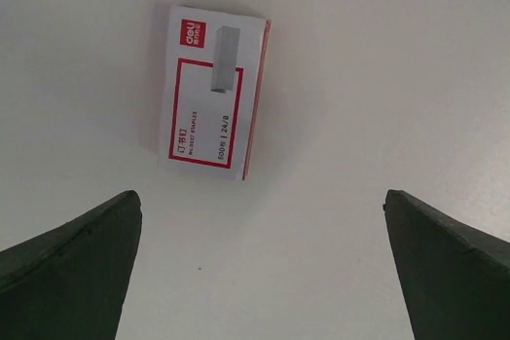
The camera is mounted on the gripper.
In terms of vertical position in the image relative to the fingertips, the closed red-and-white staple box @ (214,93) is further up.
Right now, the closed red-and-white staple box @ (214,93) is 50 mm from the gripper tips.
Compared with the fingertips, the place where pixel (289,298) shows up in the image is lower.
